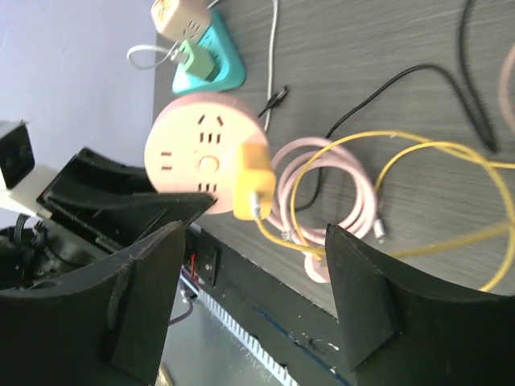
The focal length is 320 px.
Is the separation between the yellow plug block and the tool tip below 5 cm? True or false?
false
